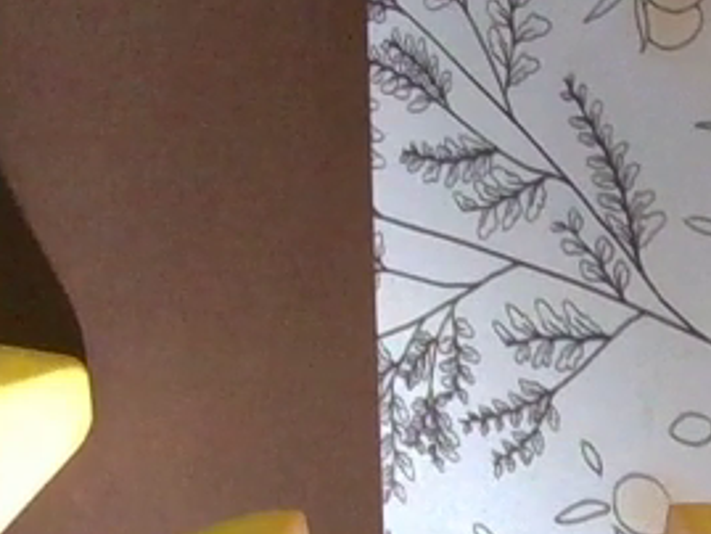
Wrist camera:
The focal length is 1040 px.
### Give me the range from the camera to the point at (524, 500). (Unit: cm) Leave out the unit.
15.2

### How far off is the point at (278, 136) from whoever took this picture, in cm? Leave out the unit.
17.4

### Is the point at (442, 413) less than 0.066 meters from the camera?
No

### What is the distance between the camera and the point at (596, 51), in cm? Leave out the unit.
13.3

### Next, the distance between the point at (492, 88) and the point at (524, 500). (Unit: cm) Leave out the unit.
6.0

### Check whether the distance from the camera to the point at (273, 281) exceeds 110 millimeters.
Yes

